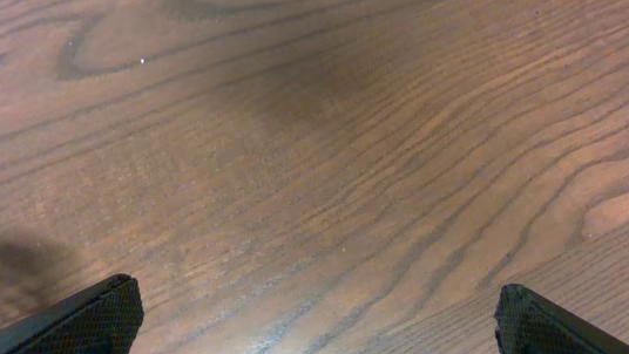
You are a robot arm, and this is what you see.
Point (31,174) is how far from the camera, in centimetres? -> Looks like 26.0 centimetres.
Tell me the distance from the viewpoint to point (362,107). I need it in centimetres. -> Point (362,107) sits about 26.4 centimetres away.
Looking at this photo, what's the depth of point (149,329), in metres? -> The depth is 0.246 metres.
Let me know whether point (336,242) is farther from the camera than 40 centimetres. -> no
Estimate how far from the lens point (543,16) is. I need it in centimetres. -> It's about 27.1 centimetres away.
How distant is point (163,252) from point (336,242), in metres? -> Best guess: 0.114 metres.
